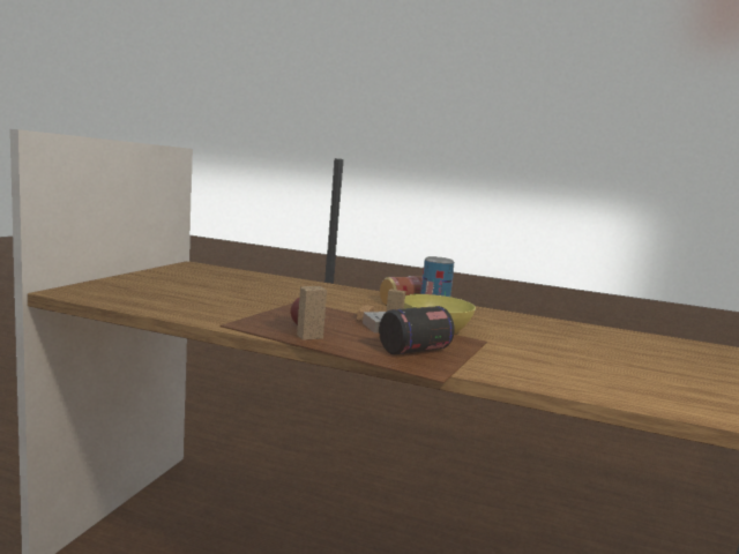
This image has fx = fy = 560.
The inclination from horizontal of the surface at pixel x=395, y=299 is 89°.
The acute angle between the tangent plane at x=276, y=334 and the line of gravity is 88°.
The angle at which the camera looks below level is 11°.
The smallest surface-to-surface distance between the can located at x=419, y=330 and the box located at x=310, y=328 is 96 mm.
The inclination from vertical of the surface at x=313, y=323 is 0°.
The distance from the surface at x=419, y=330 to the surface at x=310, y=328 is 189 mm.
